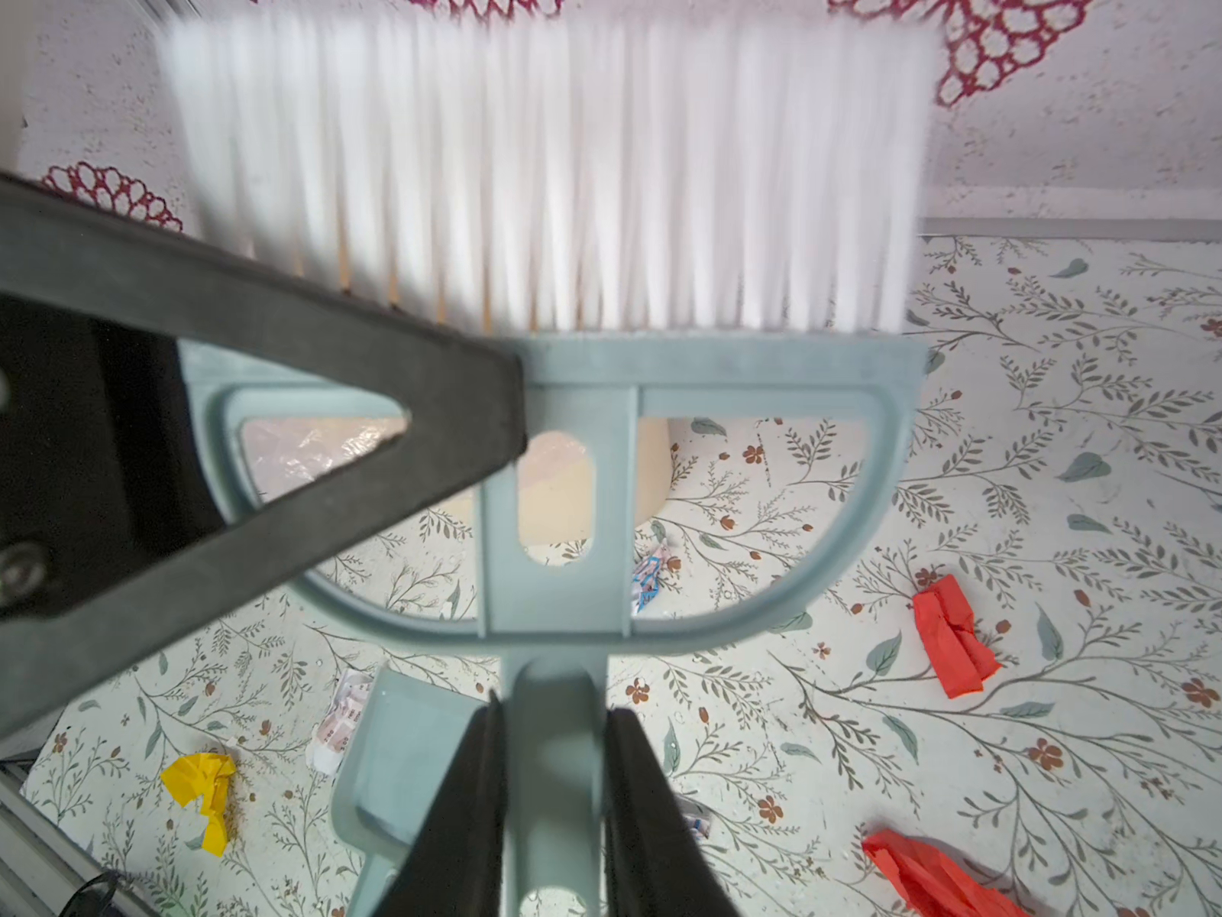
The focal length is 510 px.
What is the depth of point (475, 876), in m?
0.062
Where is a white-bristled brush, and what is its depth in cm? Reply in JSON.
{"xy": [594, 173], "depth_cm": 7.2}
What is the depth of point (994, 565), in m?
0.352
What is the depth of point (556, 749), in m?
0.086
